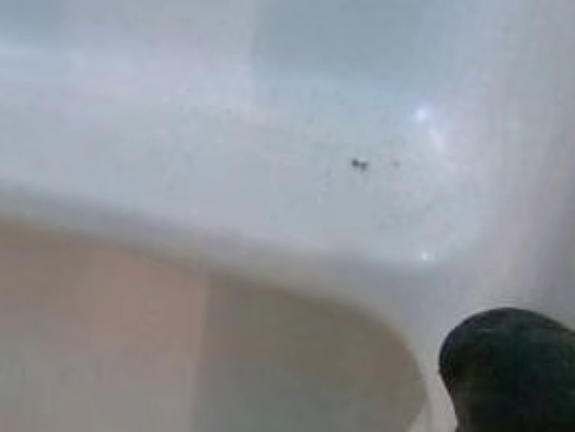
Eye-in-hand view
Prompt: Using depth, how far is point (397, 310) from point (33, 211)? No need to be exact.
Response: 66 mm.

Prompt: Using depth, how far is point (288, 267) from point (571, 295)? No need to be exact.
Response: 40 mm.

Prompt: Using depth, how far is point (252, 258) from point (513, 344)? No need to be exact.
Response: 54 mm.

Prompt: What's the distance from my viewpoint to point (513, 344)? No need to be exact.
Response: 96 mm.

Prompt: What's the depth of point (252, 258) in this frame? No need to be exact.
Response: 141 mm.

